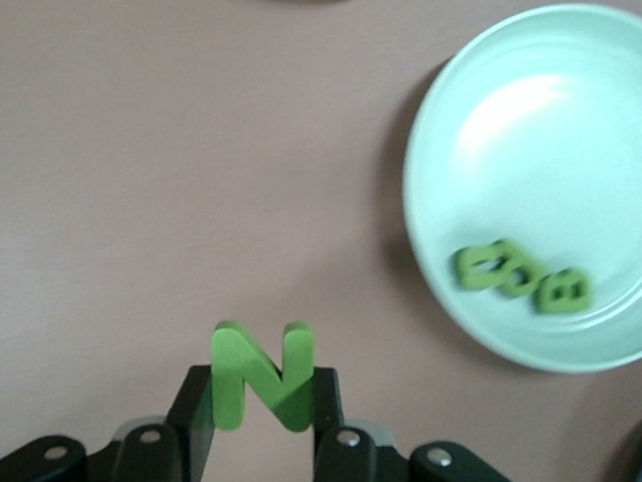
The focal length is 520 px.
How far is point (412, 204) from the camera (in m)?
0.27
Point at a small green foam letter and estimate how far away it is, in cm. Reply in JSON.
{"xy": [240, 363], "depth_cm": 15.2}
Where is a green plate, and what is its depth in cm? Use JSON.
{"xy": [567, 134], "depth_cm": 30.6}
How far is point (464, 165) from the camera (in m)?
0.30
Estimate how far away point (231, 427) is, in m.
0.16
